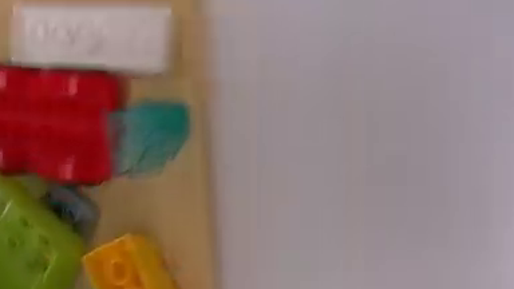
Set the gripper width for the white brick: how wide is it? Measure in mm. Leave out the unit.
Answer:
33
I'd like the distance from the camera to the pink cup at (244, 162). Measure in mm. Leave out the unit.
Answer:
Not in this picture
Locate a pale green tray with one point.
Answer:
Not in view
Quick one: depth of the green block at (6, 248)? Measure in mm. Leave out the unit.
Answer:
284
